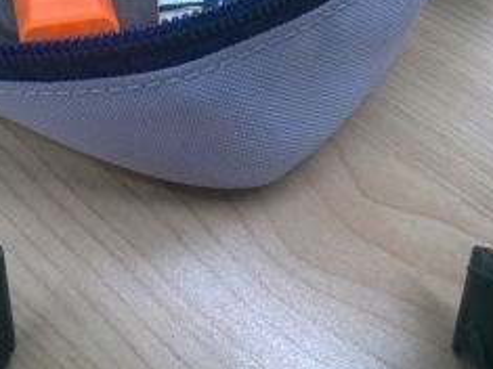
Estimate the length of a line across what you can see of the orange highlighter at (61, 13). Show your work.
Real size ≈ 2.4 cm
Endpoints: (15, 13), (114, 13)
Apparent size = 114 - 15 = 99 px
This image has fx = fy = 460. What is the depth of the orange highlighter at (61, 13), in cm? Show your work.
Distance from the camera = focal length * real size / apparent size = 460 * 2.4 / 99 = 11.2 cm
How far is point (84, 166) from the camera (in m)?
0.117
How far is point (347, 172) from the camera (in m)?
0.115
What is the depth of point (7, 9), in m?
0.124
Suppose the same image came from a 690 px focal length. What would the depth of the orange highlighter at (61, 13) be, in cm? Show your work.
Distance from the camera = focal length * real size / apparent size = 690 * 2.4 / 99 = 16.7 cm
